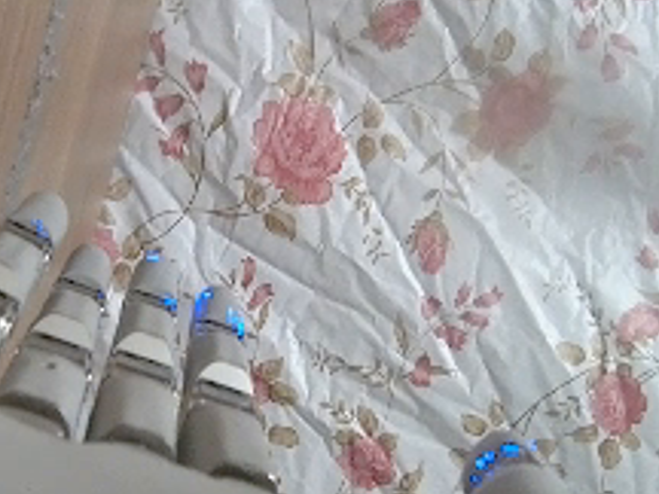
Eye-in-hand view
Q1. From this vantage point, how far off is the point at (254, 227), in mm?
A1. ~556 millimeters

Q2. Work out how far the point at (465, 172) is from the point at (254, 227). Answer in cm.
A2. ~17.6 centimeters

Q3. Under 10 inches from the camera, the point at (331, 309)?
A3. no

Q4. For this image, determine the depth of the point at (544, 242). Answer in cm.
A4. ~60.2 centimeters

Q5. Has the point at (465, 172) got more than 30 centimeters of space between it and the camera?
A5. yes

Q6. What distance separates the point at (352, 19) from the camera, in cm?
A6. ~56.9 centimeters

